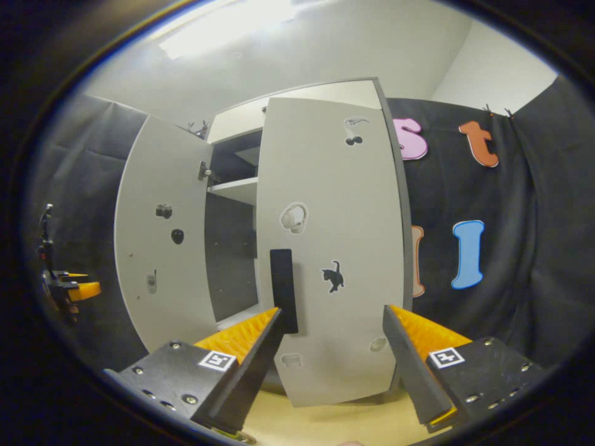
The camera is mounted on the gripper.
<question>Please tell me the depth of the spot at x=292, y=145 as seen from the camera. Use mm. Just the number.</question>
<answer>322</answer>
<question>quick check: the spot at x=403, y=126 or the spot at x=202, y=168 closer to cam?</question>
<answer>spot at x=202, y=168</answer>
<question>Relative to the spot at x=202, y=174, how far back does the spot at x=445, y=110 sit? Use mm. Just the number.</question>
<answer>113</answer>
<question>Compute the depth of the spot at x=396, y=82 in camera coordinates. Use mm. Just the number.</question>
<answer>1405</answer>
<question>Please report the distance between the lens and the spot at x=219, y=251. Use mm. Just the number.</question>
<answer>566</answer>
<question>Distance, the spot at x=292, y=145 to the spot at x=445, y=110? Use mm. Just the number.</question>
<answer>892</answer>
